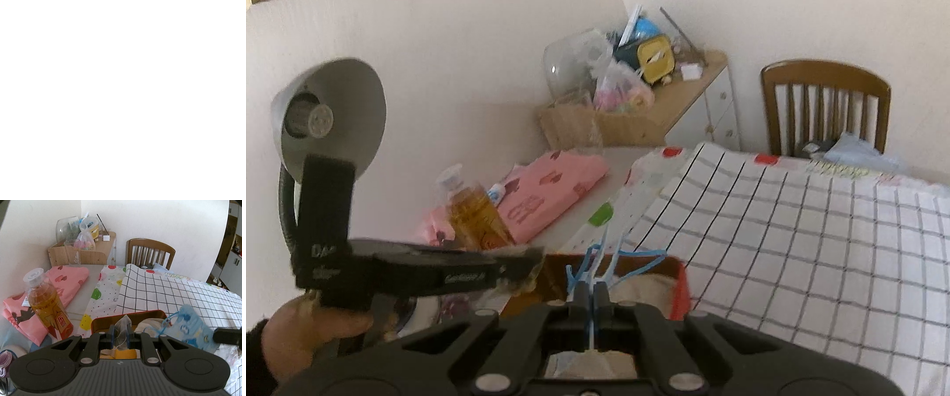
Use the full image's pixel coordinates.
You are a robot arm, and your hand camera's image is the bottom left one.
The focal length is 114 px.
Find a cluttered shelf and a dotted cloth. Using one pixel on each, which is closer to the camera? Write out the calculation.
Cluttered shelf: pixel (85, 249), depth ≈ 53.3 cm
Dotted cloth: pixel (105, 290), depth ≈ 41.6 cm
Depths: 41.6 < 53.3
Closer: dotted cloth
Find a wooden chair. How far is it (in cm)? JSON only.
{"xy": [151, 251], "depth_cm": 103.2}
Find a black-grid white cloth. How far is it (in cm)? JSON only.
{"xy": [166, 293], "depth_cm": 42.5}
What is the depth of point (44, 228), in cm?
42.4
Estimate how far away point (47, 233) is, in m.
0.461
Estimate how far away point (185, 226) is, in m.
0.826
